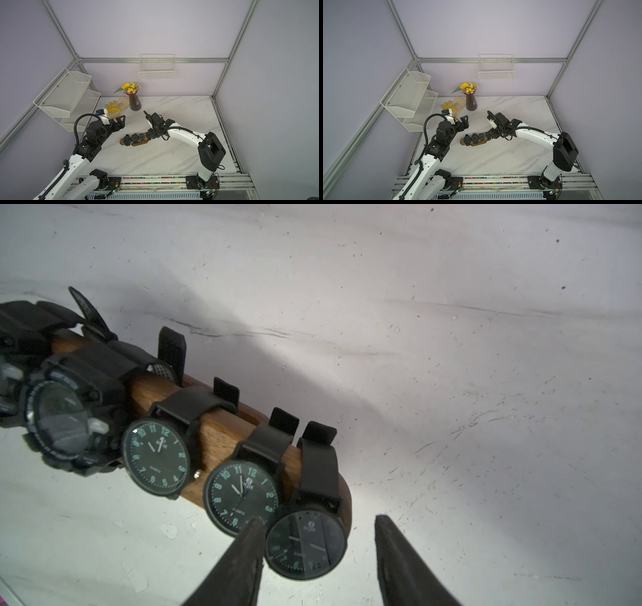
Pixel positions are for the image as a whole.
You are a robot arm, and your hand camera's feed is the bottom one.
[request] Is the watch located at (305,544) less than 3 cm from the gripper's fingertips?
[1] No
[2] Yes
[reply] 2
